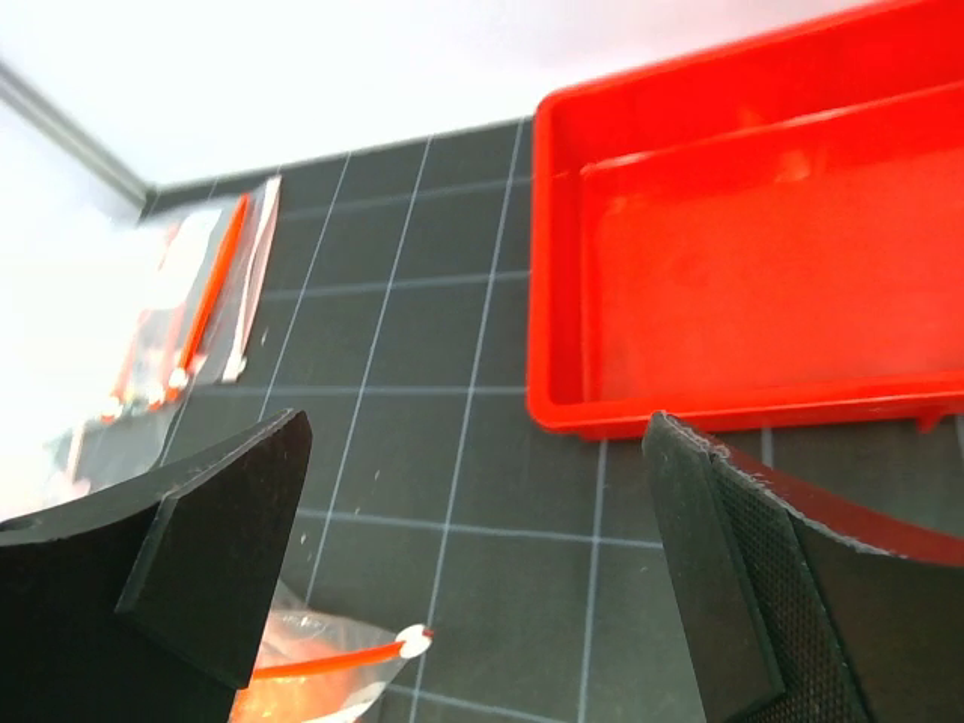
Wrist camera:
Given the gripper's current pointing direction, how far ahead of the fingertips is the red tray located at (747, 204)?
12 in
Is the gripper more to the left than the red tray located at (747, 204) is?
yep
